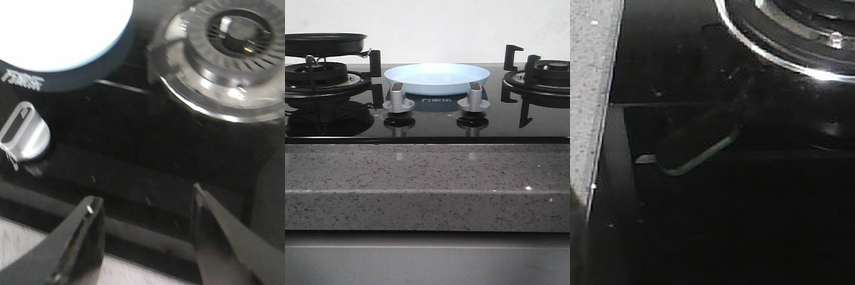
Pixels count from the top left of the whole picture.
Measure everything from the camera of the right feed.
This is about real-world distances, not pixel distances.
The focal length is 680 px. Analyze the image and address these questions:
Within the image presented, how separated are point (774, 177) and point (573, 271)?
24.0cm

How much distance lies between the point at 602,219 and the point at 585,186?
0.024 meters

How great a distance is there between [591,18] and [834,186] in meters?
0.195

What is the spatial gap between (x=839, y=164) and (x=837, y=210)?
29 mm

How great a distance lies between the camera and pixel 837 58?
37.5 centimetres

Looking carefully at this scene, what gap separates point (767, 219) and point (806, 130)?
0.196 ft

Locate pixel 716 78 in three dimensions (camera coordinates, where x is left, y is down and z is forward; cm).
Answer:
(-0.2, -3.7, 39.1)

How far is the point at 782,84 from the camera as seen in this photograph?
38.6 centimetres

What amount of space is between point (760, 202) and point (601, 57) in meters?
0.142

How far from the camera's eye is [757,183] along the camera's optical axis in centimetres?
34.1

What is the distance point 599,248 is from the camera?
321 millimetres

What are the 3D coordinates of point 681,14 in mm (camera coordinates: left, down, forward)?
(20, -81, 429)

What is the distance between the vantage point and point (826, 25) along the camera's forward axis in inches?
15.43

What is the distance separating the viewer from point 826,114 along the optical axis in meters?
0.370

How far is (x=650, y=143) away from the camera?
361mm

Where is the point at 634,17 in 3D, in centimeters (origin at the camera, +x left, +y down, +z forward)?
(4.9, -7.9, 42.9)

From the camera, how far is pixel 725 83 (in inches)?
15.23

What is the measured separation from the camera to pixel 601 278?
1.021ft
